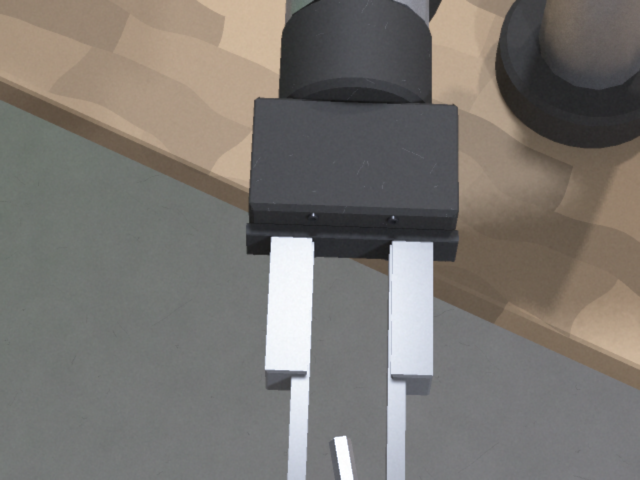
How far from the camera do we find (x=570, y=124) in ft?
3.54

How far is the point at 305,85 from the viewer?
0.78m

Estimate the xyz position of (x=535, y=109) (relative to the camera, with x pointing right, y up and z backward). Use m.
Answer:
(0.131, 0.080, -1.085)

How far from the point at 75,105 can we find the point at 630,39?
1.126 ft

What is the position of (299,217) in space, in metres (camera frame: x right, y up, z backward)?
(-0.009, 0.010, -0.760)

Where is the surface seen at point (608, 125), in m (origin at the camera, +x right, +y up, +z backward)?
(0.174, 0.069, -1.077)

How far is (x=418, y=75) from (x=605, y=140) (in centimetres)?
33.3

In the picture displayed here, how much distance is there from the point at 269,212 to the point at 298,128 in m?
0.04

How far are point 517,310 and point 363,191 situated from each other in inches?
12.56

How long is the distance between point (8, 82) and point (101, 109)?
0.206 ft

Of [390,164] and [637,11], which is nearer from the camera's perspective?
[390,164]

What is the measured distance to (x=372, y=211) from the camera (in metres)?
0.76

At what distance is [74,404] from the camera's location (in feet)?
5.53

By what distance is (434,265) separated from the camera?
1.07 metres

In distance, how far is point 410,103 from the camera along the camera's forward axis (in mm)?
781

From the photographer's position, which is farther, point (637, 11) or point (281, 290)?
point (637, 11)

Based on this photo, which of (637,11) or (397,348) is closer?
(397,348)

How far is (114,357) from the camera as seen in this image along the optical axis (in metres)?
1.71

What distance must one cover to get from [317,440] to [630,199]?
2.141 feet

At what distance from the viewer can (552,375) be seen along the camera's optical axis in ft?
5.61

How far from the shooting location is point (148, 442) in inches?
65.79
